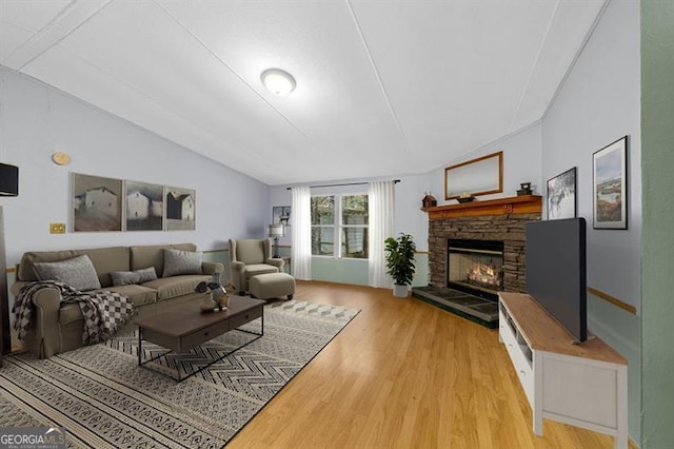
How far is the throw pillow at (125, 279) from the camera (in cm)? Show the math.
Opposite edges: (110, 279), (139, 276)
Real span ≈ 35.7 cm
Span in pixels = √((139 - 110)² + (279 - 276)²) = 29 px
Focal length ≈ 280 px
Distance = focal length · real span / span in pixels = 280 · 35.7 / 29 = 344.7 cm
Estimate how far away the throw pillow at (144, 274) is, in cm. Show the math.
Opposite edges: (136, 273), (155, 268)
Real span ≈ 26.2 cm
Span in pixels = √((155 - 136)² + (273 - 268)²) = 20 px
Distance = focal length · real span / span in pixels = 280 · 26.2 / 20 = 366.8 cm
